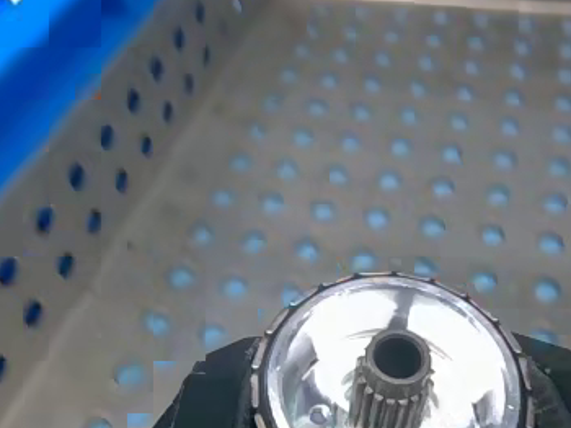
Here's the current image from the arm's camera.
Say the depth of pixel 354,423. Roughly is fine. Reply in plain English. Pixel 354,423 sits about 79 mm away.
What depth does the camera see pixel 271,146 at? Roughly is fine. Reply in plain English. It's about 221 mm away.
Depth-wise, which is further back, pixel 535,124 or pixel 548,289? Reply in plain English. Pixel 535,124 is further.
Estimate depth: pixel 48,343. Roughly is fine. Reply in plain English. Pixel 48,343 sits about 170 mm away.
